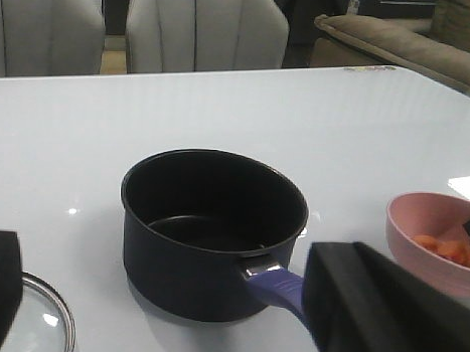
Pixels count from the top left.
what's the camera-frame offset from the pink bowl at pixel (437, 215) to the pot at pixel (215, 218) (left/right, up/down, forward/back)?
[A] 23.9 centimeters to the right, 0.5 centimeters down, 0.4 centimeters forward [B] 23.9 centimeters to the left, 0.5 centimeters down, 0.4 centimeters forward
Answer: [B]
Is the width of the pot at pixel (215, 218) shorter than 10 centimeters?
[A] No [B] Yes
Answer: [A]
